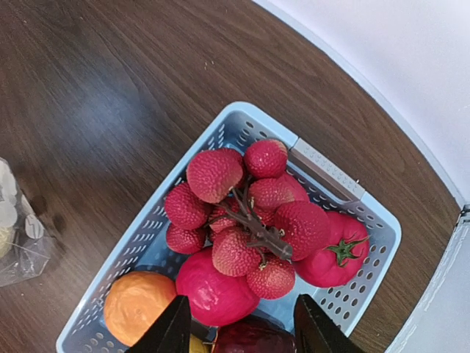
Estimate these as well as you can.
Input: Is your hand currently to the left of the orange fruit located at (137, 307)? (Y/N)
Output: N.
Input: Would the red tomato located at (339, 252) need to move right or left in this photo to end up aligned with the gripper?
Output: left
Input: To line up with the pink-red fruit located at (217, 289), should the gripper sidestep left or right?
Output: left
Input: In the displayed image, does the orange fruit located at (137, 307) lie down or up relative to the red tomato located at (339, 252)?
Output: down
Input: Does pushing the gripper 0.2m ahead make its fingertips overshoot the red tomato located at (339, 252)? (Y/N)
Output: Y.
